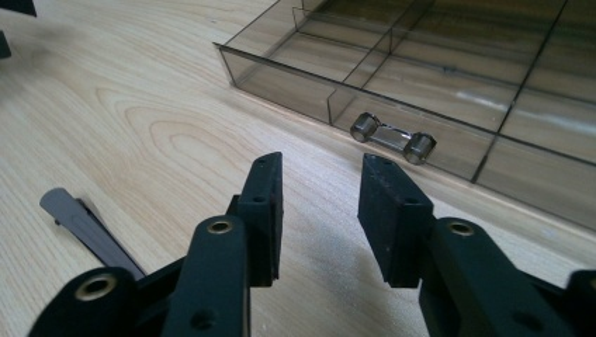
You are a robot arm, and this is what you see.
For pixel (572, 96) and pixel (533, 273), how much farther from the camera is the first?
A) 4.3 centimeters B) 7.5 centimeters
A
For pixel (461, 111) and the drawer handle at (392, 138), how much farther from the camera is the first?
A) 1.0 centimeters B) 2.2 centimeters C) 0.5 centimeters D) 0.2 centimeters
B
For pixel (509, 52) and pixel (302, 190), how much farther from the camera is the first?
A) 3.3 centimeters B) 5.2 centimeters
A
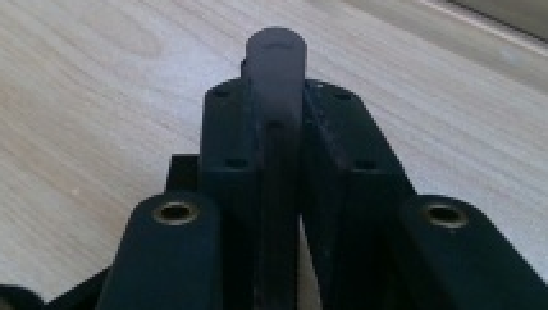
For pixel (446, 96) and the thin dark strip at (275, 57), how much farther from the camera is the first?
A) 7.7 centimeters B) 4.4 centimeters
B
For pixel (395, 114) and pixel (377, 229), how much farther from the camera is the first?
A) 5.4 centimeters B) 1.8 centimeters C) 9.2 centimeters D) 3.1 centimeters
A
